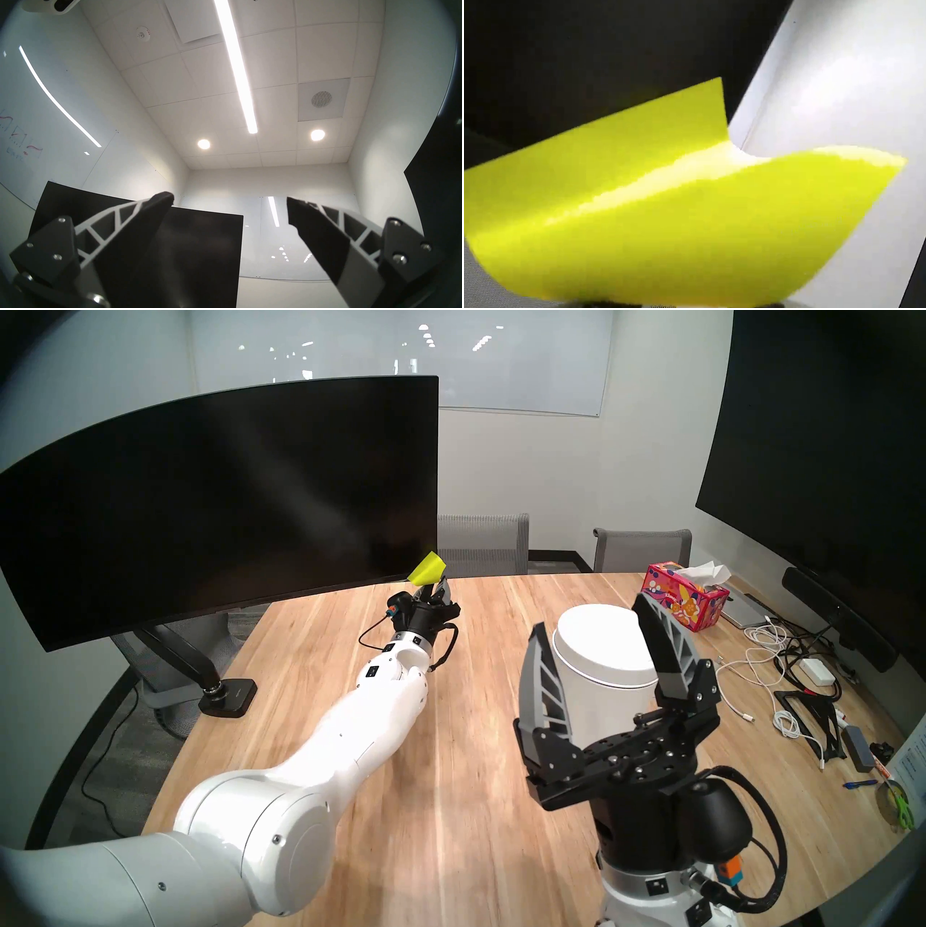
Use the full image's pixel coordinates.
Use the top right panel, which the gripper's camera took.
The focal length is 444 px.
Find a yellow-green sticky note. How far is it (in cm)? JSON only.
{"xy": [660, 224], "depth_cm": 9.7}
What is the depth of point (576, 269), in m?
0.099
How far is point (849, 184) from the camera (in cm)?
10.0
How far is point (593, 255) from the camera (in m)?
0.099
